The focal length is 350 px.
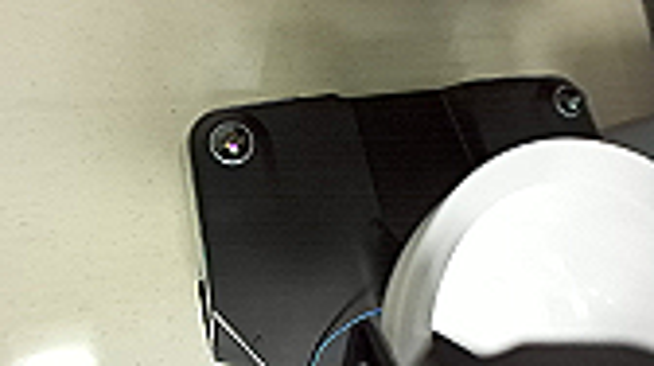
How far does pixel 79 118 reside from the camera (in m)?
0.691

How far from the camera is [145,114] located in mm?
715

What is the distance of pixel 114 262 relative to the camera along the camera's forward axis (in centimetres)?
67.0

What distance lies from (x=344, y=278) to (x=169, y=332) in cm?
43.6

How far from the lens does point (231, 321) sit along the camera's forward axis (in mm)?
402

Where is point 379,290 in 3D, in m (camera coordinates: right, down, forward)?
(0.064, 0.131, 0.431)

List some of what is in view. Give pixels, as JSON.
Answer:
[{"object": "round white-looking bowl", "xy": [531, 251]}]

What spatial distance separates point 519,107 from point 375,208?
1.015ft

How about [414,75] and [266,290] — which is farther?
[414,75]

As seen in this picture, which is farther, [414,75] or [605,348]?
[414,75]

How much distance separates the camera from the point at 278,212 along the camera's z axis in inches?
17.36

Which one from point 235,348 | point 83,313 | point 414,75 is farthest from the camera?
point 414,75

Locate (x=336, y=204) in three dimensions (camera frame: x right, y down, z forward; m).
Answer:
(0.013, 0.027, 0.454)

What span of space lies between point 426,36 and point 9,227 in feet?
3.212

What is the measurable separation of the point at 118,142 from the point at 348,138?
49.2cm

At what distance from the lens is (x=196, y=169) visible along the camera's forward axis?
43.2 centimetres

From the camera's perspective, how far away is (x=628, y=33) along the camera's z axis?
106.0cm

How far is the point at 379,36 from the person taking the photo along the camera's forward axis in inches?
33.87
